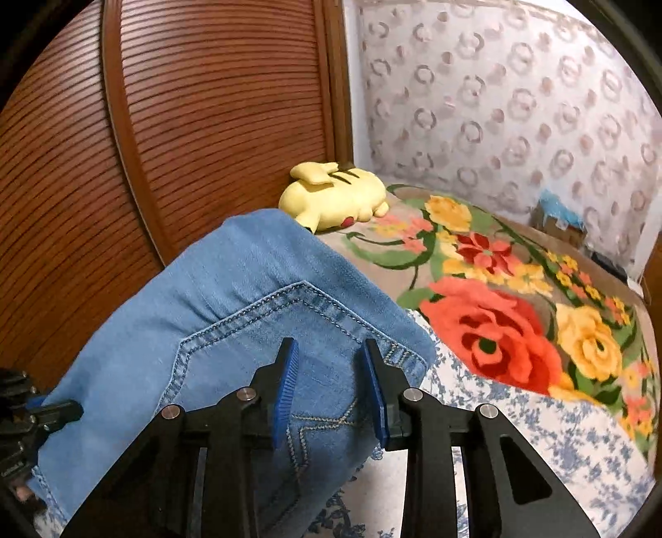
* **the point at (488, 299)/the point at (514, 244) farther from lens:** The point at (514, 244)
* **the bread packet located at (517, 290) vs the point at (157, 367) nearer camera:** Not in the image
